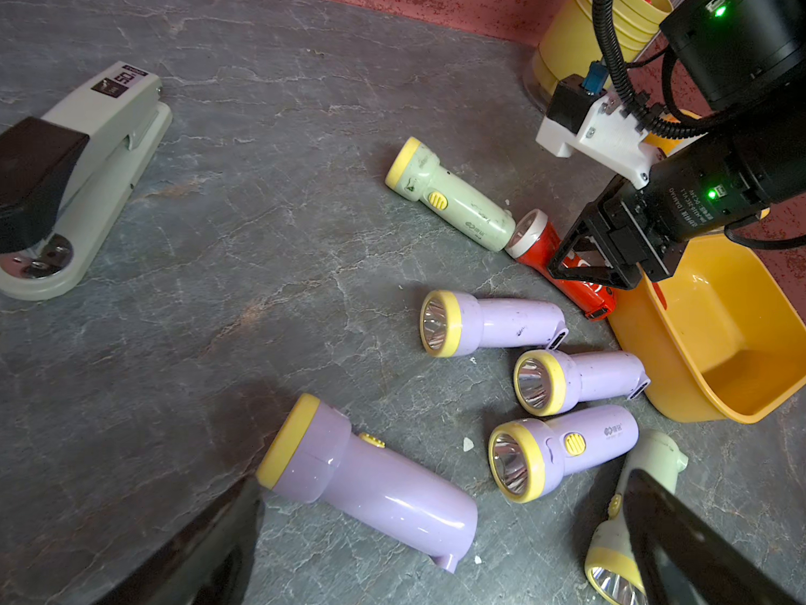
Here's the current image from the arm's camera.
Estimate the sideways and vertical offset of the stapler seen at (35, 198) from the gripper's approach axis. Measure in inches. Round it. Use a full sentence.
Aligning the claw with the stapler seen at (35, 198) in gripper coordinates takes 7 inches to the left and 2 inches up.

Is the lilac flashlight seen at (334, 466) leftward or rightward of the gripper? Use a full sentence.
In this image, the lilac flashlight seen at (334, 466) sits on the gripper's left.

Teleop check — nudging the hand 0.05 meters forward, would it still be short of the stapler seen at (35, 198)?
yes

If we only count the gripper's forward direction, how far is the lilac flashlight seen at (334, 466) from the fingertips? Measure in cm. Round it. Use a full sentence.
In the pointing direction, the distance still to close between the jaws and the lilac flashlight seen at (334, 466) is 6 centimeters.

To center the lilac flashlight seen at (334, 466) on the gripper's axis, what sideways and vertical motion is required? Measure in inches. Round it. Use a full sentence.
In the gripper's frame, pointing the fingers straight at the lilac flashlight seen at (334, 466) calls for a shift of 2 inches to the left and 3 inches down.

